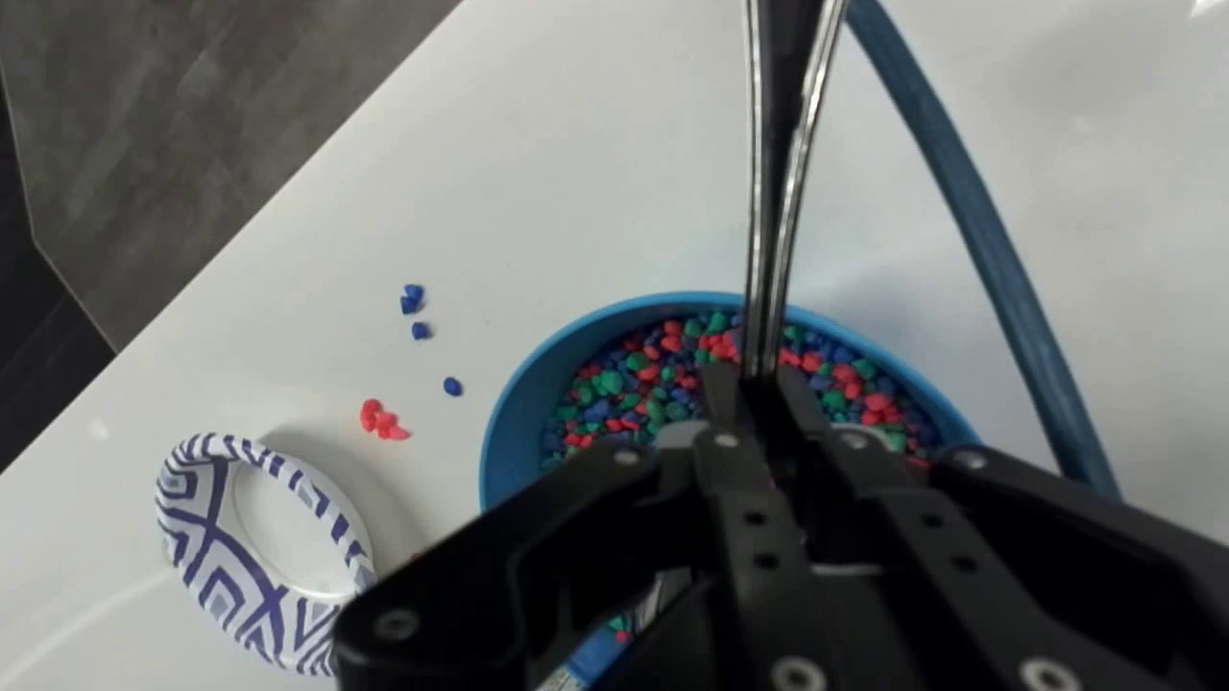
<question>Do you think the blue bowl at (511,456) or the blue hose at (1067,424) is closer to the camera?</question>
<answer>The blue hose.</answer>
